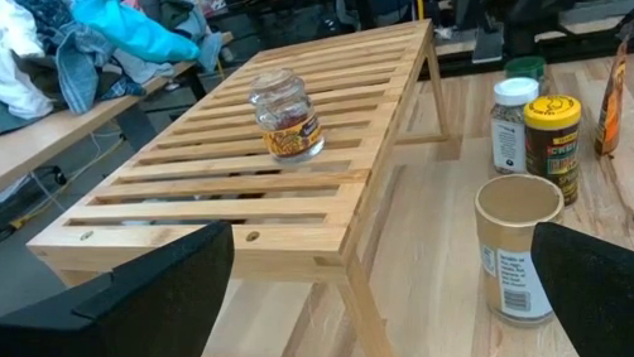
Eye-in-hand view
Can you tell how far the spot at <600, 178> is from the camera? Approximately 0.411m
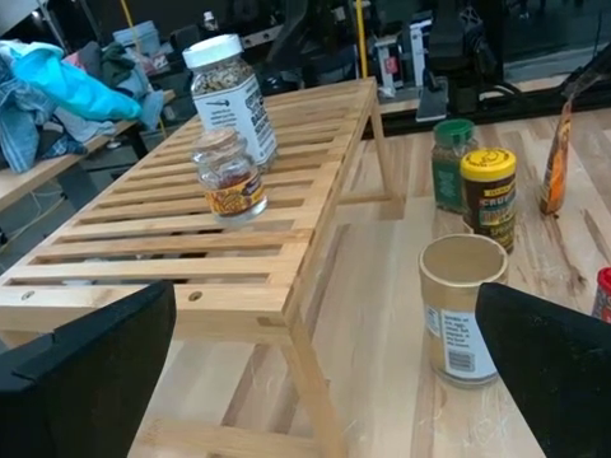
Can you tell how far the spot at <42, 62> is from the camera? Approximately 1.116m
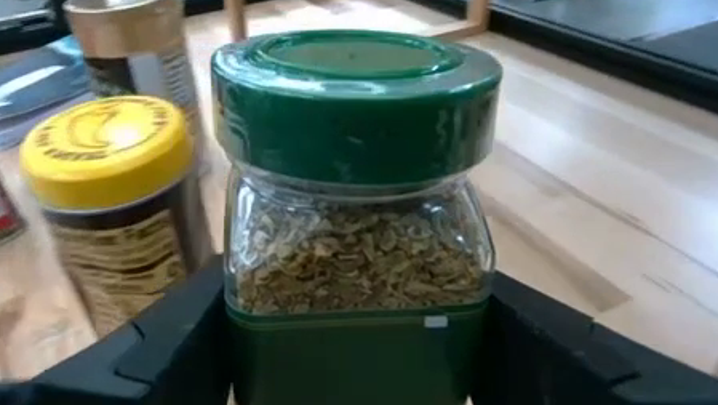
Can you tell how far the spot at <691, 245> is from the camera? Approximately 0.266m
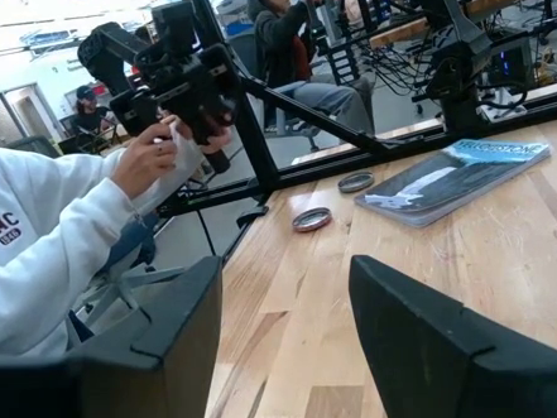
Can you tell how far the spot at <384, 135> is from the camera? Approximately 0.824m
